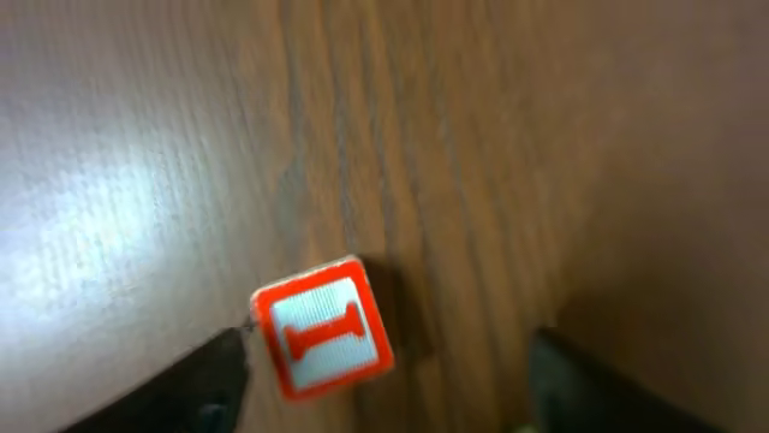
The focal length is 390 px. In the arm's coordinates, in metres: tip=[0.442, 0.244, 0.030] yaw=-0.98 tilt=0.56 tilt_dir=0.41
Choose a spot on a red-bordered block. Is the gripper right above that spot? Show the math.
Red-bordered block: at (316, 313)
Where the gripper would land: (378, 355)
Gap right in the picture ≈ -0.016 m
Gap up in the picture ≈ 0.011 m
Picture right, in the arm's axes = (cos(yaw), sin(yaw)) = (cos(-0.98), sin(-0.98)) = (0.557, -0.830)
Picture up, in the arm's axes = (-sin(yaw), cos(yaw)) = (0.830, 0.557)
Move = gap right × picture right + gap up × picture up = -0.016 × (0.557, -0.830) + 0.011 × (0.830, 0.557) = (0.000, 0.019) m
Target = tip + move = (0.442, 0.244) + (0.000, 0.019) = (0.442, 0.263) m
Distance to move = √(0.000² + 0.019²) = 0.019 m
Lined up (within 0.02 m)? 0.019 < 0.02, so yes
